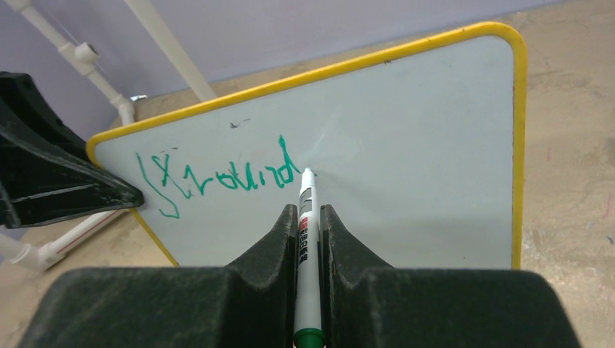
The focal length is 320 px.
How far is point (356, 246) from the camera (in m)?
0.108
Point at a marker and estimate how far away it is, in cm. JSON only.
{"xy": [310, 330], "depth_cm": 8.3}
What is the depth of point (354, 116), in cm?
18.8
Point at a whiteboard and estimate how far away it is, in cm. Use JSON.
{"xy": [400, 119], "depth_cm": 18.3}
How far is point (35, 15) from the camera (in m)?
0.609
